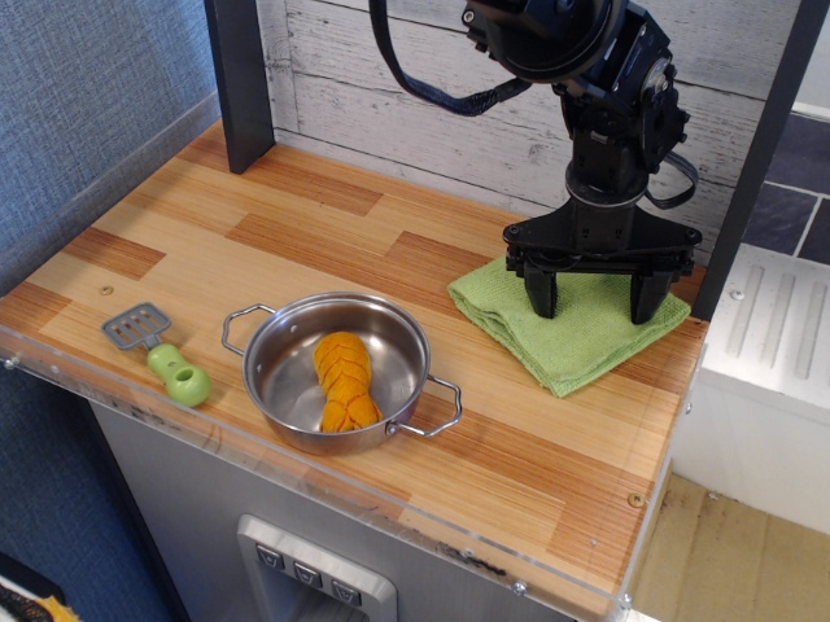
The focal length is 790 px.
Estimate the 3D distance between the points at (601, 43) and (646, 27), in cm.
4.6
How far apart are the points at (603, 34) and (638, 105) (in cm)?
6.9
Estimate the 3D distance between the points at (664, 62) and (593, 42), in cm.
7.8
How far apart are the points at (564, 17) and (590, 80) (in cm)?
5.0
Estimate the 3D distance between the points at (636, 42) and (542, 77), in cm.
5.3
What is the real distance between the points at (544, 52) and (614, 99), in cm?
4.9
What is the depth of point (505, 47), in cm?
27.8
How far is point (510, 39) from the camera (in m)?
0.277
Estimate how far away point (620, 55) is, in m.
0.308
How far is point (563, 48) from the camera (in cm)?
26.2
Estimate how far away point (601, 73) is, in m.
0.300
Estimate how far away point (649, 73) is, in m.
0.319
